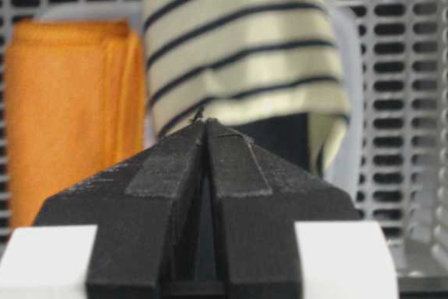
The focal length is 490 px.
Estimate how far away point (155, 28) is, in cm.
26.6
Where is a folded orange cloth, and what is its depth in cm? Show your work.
Position in the image: (70, 121)
Endpoints: (5, 118), (144, 110)
Size in pixels = √((144 − 5)² + (118 − 110)²) = 139 px
Actual size ≈ 8.6 cm
Distance from the camera = focal length × actual size / size in pixels = 490 × 8.6 / 139 = 30.3 cm
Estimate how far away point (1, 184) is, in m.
0.427
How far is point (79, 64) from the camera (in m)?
0.278
